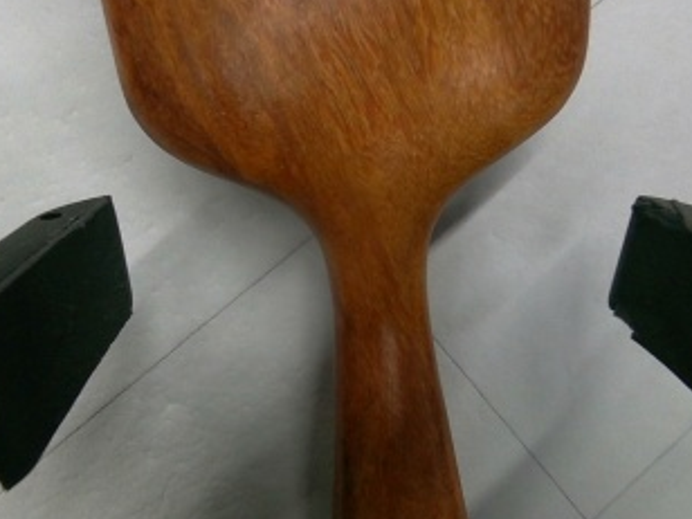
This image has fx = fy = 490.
Question: is the camera less than 30 mm away from the wooden paddle at (358, 124)
Write 1 for yes and 0 for no.
Answer: 0

Question: Depth check: is the surface at (374, 55) in front of the surface at (526, 230) from the camera's point of view? Write 1 for yes and 0 for no.
Answer: 1

Question: Could you figure out which of the surface at (562, 59) and the surface at (252, 484) is farther away?
Answer: The surface at (252, 484) is deeper.

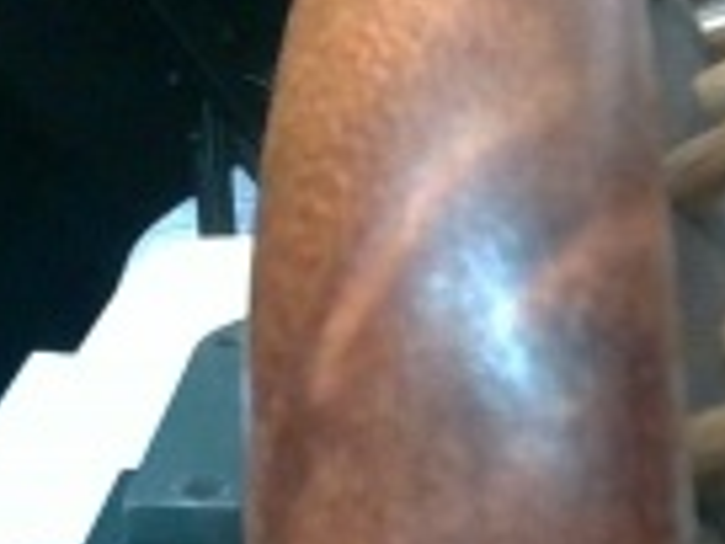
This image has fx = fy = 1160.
Question: is the camera less than 90 mm away from the brush at (471, 402)
Write 1 for yes and 0 for no.
Answer: 1

Question: Depth check: is the surface at (29, 466) in front of the surface at (55, 136) from the camera's point of view? Write 1 for yes and 0 for no.
Answer: 1

Question: Could you figure out which of the surface at (477, 237) and the surface at (258, 56) is farther away?
Answer: The surface at (258, 56) is deeper.

